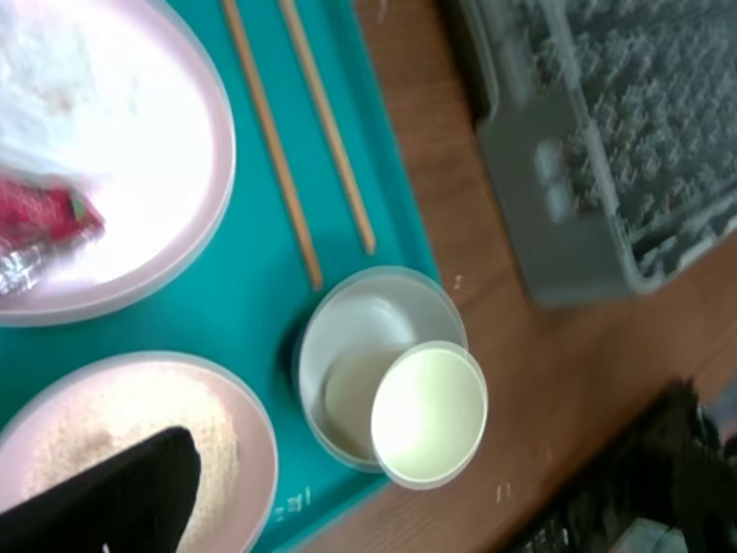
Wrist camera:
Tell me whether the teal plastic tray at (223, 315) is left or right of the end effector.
Left.

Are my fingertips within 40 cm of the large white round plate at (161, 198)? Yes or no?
Yes.

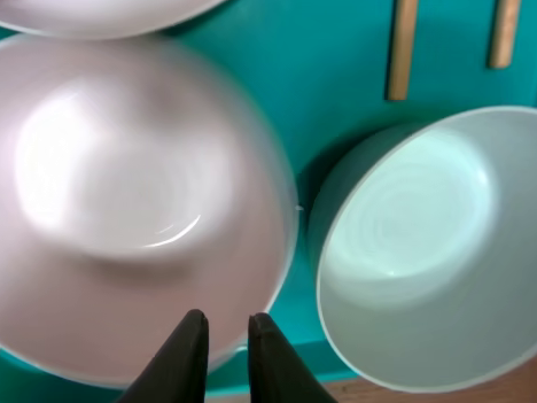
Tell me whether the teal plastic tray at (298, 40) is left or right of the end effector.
Right.

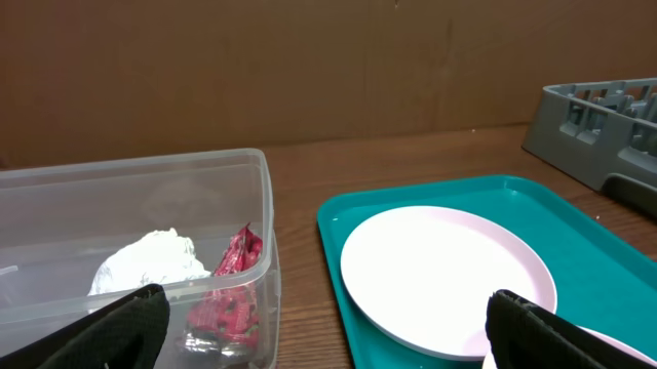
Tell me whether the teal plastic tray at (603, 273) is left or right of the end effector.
Right.

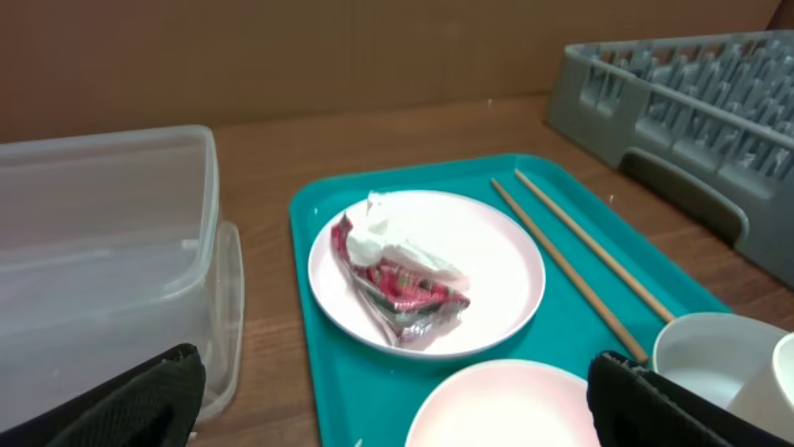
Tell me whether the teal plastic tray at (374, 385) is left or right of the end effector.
Left.

